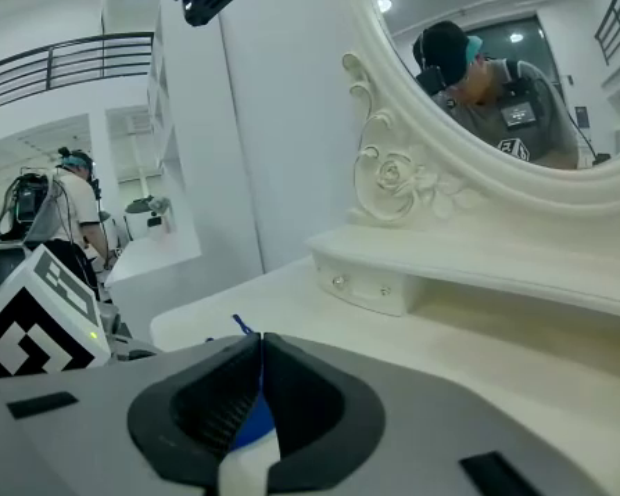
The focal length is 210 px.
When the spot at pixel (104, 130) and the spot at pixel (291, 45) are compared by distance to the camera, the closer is the spot at pixel (291, 45).
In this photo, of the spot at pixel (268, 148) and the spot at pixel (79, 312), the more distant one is the spot at pixel (268, 148).
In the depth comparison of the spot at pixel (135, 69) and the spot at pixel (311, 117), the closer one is the spot at pixel (311, 117).
